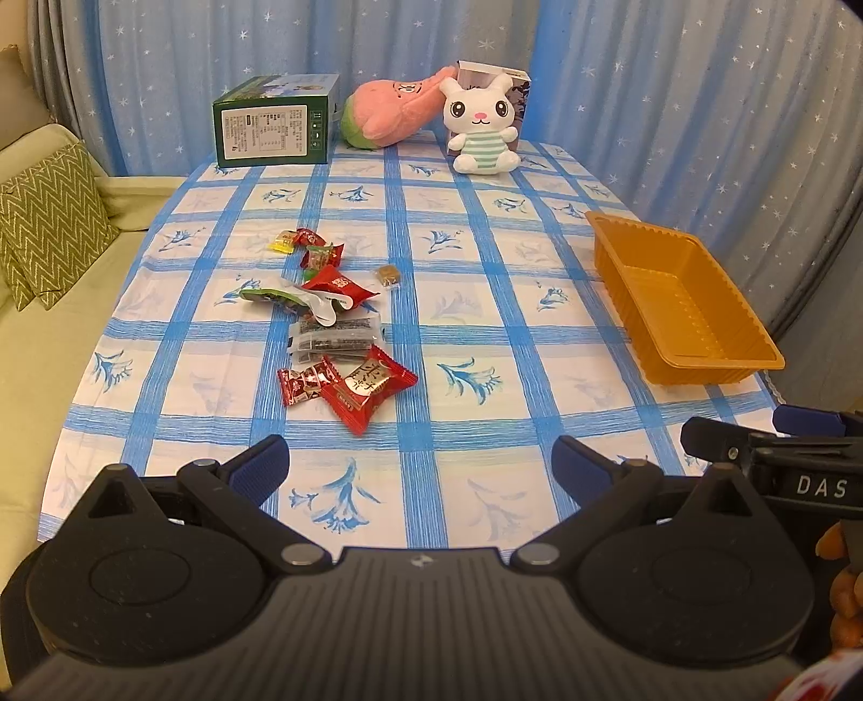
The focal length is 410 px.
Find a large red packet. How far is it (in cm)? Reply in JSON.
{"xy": [355, 398], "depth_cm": 30.6}
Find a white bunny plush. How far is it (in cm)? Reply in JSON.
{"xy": [480, 115], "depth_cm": 59.3}
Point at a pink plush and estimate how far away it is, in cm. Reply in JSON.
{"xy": [384, 110], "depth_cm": 63.3}
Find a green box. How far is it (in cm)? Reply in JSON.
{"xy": [274, 120], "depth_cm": 56.8}
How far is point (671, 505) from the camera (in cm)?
7.7
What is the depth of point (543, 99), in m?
0.83
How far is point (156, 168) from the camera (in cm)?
105.6
